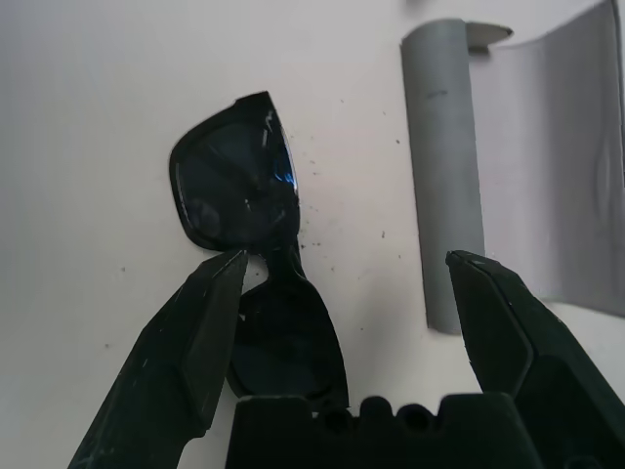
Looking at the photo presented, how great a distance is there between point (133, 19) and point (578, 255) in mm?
247

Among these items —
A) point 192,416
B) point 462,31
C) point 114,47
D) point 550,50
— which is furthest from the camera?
point 550,50

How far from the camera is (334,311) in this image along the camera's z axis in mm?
191

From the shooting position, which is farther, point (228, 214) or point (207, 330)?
point (228, 214)

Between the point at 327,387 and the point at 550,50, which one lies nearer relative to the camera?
the point at 327,387

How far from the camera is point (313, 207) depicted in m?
0.18

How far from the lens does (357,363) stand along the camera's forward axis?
19.6cm

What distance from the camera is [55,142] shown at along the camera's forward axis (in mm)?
149

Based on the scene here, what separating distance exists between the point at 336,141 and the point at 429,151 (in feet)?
0.16

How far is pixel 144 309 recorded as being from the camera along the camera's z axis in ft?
0.53

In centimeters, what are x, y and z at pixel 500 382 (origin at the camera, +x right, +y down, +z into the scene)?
(4.5, 3.5, 8.9)

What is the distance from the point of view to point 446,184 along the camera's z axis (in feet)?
0.62

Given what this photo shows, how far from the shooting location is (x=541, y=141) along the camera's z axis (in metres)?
0.23

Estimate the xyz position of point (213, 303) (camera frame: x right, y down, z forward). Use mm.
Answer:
(-23, 18, 94)

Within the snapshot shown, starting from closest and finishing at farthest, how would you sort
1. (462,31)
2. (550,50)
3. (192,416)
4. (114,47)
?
(192,416), (114,47), (462,31), (550,50)

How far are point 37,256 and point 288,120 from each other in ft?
0.39

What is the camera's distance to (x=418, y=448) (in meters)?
0.06

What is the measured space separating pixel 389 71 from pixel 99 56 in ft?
0.43

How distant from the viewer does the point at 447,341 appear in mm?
214

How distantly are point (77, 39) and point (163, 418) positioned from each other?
0.15 m

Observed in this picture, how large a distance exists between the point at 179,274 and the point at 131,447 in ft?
0.35

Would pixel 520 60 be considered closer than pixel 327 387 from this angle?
No

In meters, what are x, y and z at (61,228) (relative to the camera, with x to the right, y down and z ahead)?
(-0.097, -0.001, 0.150)
